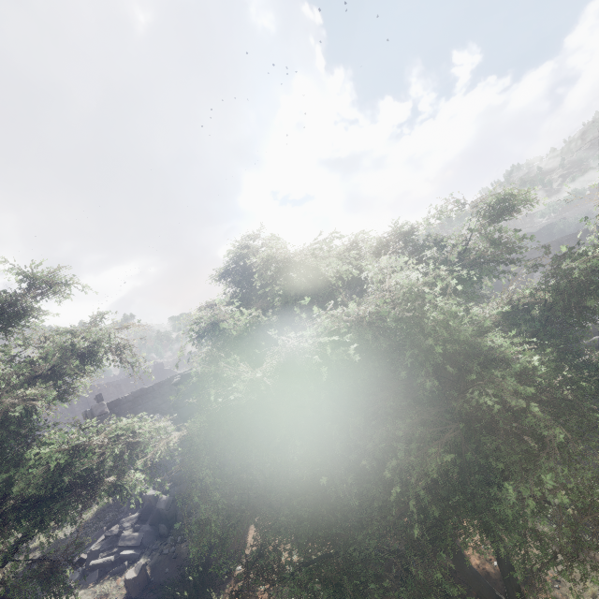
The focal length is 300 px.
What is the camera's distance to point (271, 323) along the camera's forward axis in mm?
3961

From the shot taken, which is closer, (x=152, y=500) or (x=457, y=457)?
(x=457, y=457)

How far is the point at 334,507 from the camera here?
4770mm

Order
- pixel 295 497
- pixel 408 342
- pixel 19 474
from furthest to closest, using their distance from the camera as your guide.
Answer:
1. pixel 295 497
2. pixel 19 474
3. pixel 408 342

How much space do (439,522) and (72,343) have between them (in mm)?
7332

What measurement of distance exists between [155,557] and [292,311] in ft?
33.0

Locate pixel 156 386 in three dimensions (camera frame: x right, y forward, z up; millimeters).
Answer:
(-8027, 16844, -4869)

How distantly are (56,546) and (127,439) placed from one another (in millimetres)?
11550

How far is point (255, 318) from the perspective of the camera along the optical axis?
4.24m

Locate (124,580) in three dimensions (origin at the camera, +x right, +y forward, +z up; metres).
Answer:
(-4.74, 8.12, -7.63)

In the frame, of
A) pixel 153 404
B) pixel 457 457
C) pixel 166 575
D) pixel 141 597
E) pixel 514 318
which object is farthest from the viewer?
pixel 153 404

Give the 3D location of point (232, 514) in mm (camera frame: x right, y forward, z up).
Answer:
(-1124, 5031, -3608)

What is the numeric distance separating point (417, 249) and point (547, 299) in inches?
94.2

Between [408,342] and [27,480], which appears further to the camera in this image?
[27,480]

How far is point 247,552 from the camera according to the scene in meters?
8.17

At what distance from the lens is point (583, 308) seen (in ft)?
10.7

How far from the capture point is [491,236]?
4246mm

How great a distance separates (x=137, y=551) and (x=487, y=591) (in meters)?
10.1

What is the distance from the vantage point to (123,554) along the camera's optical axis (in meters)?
9.42

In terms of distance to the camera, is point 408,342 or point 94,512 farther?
point 94,512

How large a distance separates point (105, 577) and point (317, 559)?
30.6 ft

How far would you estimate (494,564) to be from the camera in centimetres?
627

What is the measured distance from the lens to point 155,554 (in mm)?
9391
